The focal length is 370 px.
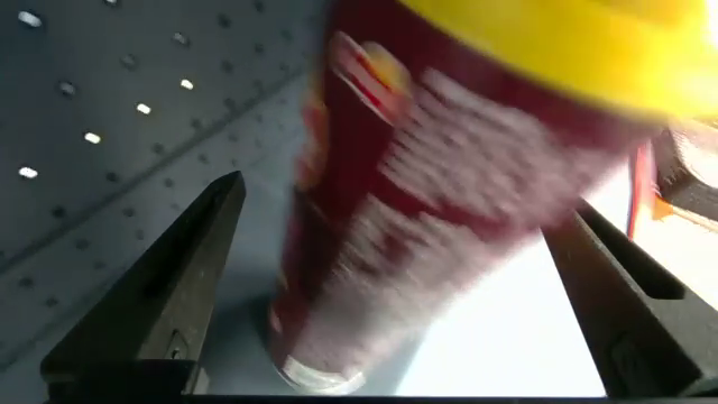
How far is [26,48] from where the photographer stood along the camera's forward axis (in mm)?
107

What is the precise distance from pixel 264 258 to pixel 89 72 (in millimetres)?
141

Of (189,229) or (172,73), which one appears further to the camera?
(172,73)

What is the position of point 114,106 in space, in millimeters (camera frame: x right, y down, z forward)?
(-93, -39, 142)

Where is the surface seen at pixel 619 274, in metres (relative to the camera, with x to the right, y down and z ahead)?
(0.058, 0.015, 0.081)

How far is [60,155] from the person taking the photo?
5.30 inches

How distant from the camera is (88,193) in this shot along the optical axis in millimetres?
155

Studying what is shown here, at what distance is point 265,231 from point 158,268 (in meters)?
0.167

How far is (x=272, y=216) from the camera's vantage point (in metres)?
0.255

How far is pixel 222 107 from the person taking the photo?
19.7cm

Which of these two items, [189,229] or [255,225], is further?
[255,225]

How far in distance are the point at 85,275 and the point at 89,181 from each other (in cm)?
6.0

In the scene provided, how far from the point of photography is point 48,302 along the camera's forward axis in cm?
17.6

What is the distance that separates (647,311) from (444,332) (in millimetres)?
176

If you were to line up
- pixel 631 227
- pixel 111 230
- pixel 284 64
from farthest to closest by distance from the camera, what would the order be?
pixel 631 227 → pixel 284 64 → pixel 111 230

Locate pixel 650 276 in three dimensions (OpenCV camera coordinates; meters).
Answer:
(0.065, 0.016, 0.082)

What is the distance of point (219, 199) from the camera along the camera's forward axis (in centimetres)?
10.6

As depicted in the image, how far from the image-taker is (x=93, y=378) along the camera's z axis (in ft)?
0.199

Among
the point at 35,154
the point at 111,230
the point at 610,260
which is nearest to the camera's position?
the point at 610,260

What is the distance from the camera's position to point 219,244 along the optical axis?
0.336ft

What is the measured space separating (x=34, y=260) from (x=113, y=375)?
131mm

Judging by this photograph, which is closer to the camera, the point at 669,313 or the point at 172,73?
the point at 669,313

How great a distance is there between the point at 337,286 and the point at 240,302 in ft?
0.420
